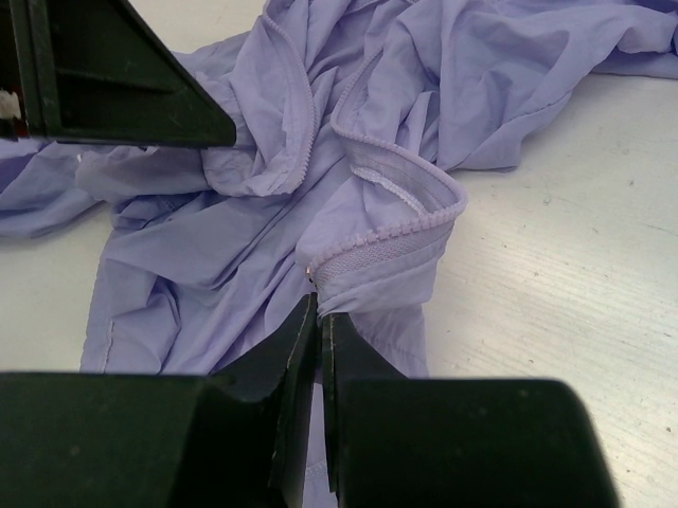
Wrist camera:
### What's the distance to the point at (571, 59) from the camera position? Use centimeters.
22.2 cm

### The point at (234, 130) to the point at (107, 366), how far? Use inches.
7.2 in

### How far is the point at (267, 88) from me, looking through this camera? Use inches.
10.5 in

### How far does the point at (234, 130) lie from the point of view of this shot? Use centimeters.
20.6 cm

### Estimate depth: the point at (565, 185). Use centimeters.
25.1 cm

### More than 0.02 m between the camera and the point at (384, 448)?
yes

